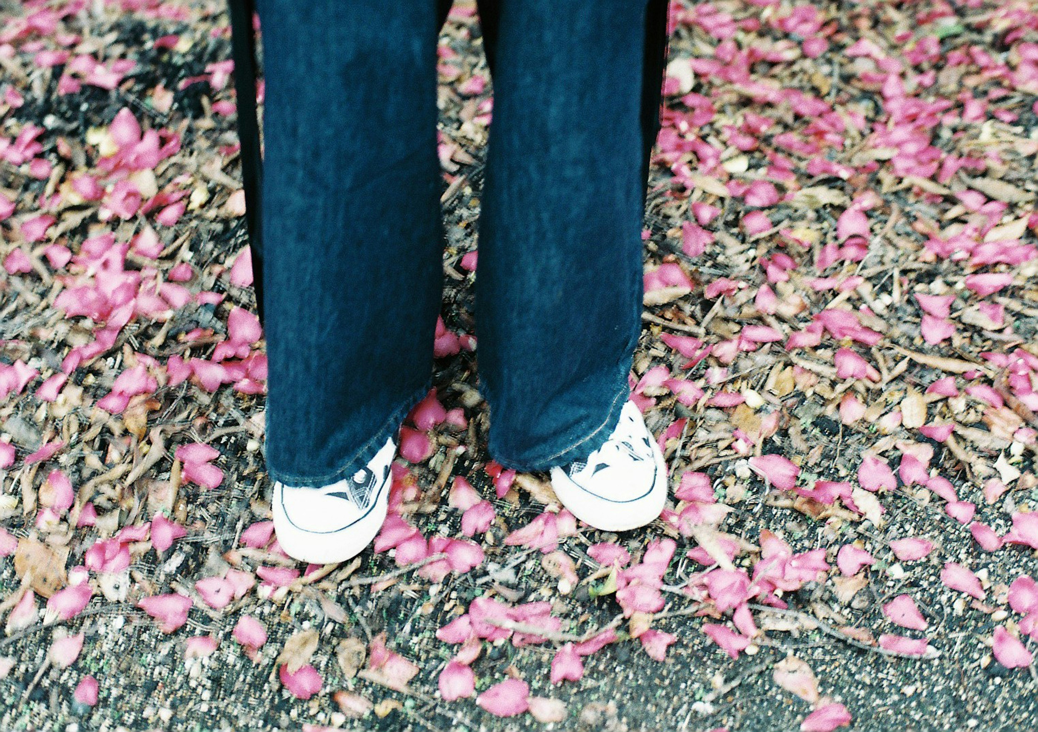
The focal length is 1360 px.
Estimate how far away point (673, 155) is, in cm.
149.9
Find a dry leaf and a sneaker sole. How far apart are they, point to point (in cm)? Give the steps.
Dry leaf: at (999, 190), depth ≈ 144.5 cm
Sneaker sole: at (610, 508), depth ≈ 114.6 cm
Gap across the image ≈ 52.8 cm
Depth gap = 144.5 − 114.6 = 29.9 cm
Distance = √(gap across the image² + depth gap²) = √(52.8² + 29.9²) = 60.7 cm
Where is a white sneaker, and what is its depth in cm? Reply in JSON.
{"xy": [616, 479], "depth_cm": 114.5}
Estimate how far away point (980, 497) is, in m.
1.185
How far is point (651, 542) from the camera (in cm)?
116.3
